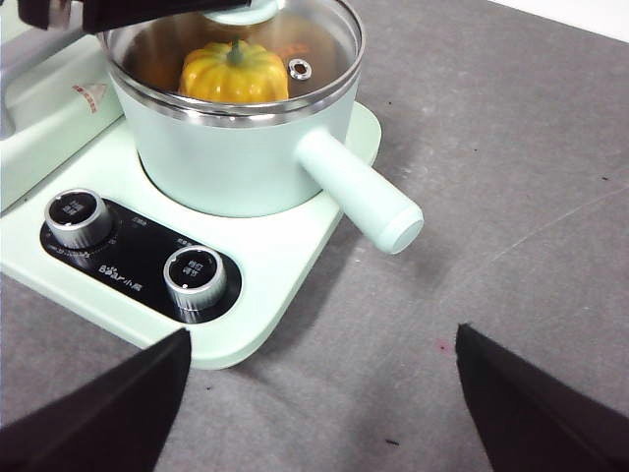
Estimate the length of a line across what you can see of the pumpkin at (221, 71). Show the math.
Actual size: about 7.3 cm
Opposite edges: (182, 71), (286, 71)
Apparent size = 286 - 182 = 104 px
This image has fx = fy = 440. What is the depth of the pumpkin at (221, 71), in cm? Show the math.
Distance = focal length * actual size / apparent size = 440 * 7.3 / 104 = 30.9 cm
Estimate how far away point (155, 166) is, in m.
0.285
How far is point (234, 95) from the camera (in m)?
0.306
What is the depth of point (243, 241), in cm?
29.0
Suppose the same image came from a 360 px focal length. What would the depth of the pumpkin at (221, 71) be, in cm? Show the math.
Distance = focal length * actual size / apparent size = 360 * 7.3 / 104 = 25.3 cm
